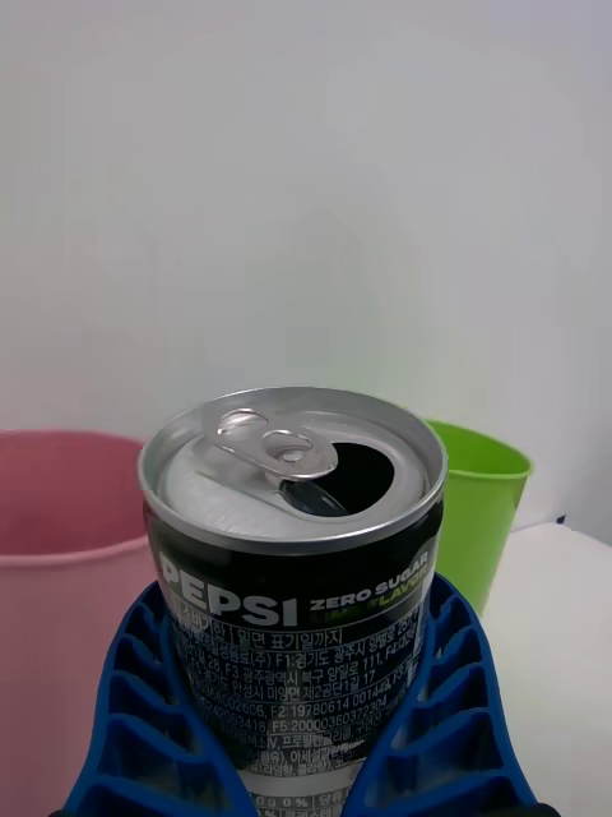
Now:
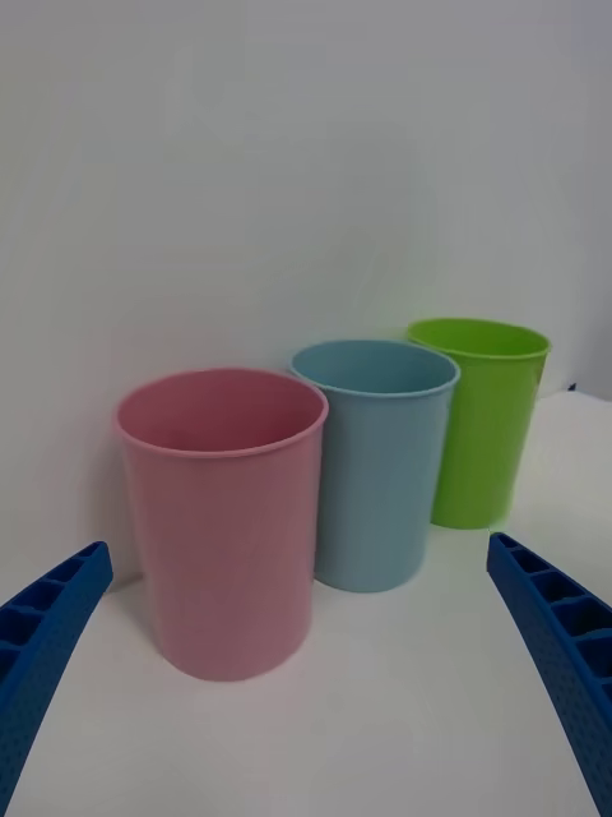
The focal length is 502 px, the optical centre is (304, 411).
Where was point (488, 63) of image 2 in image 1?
[488, 150]
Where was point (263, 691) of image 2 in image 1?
out of view
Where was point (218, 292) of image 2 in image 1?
[119, 339]
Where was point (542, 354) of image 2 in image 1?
[522, 476]
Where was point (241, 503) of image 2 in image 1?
[21, 638]
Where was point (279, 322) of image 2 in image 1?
[199, 389]
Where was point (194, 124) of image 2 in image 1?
[113, 132]
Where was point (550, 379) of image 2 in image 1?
[535, 507]
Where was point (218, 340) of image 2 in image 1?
[111, 397]
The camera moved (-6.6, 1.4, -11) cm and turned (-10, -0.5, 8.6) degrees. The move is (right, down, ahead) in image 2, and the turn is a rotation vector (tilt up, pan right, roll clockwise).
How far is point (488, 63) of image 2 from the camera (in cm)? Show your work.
Match in image 1: (488, 150)
Lens distortion: small
With the camera's turn undone = (488, 150) rotated by (10, 0.5, -8.6) degrees = (463, -4)
Disparity in y = -4 - 63 = -67 px
Pixels from centre = -4 - 411 = -415 px
Depth = (focal length × move down - pixels from centre × move ahead) / disparity = (502 × 1.4 - (-415) × (-11)) / (-67) = (702.8 - 4565) / (-67) = -3862.2 / (-67) = 57.6 cm
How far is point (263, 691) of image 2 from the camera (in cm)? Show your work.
Match in image 1: out of view, so can't triangulate
Estimated depth ≈ 41.2 cm
